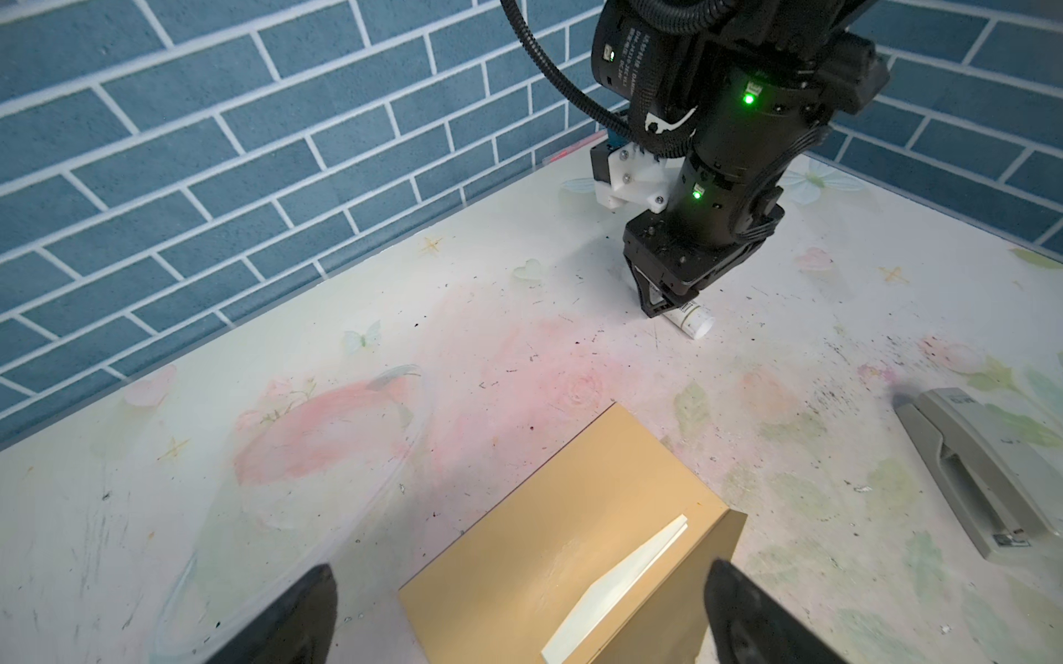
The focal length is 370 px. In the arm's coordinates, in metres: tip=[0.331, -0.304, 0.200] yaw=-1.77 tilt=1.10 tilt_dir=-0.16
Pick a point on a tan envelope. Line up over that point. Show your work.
Tan envelope: at (546, 505)
Where the gripper would land: (537, 625)
Offset right in the picture ~ 0.010 m
Offset up in the picture ~ 0.072 m
Picture right, in the arm's axes = (cos(yaw), sin(yaw)) = (cos(-1.77), sin(-1.77)) = (-0.198, -0.980)
Picture up, in the arm's axes = (-sin(yaw), cos(yaw)) = (0.980, -0.198)
Move = offset right * picture right + offset up * picture up = 0.010 * (-0.198, -0.980) + 0.072 * (0.980, -0.198) = (0.069, -0.024) m
New position = tip + move = (0.331, -0.304) + (0.069, -0.024) = (0.400, -0.328) m
Length of the move = sqrt(0.069**2 + (-0.024)**2) = 0.073 m
Lined up already (within 0.02 m)? 0.073 >= 0.02, so no
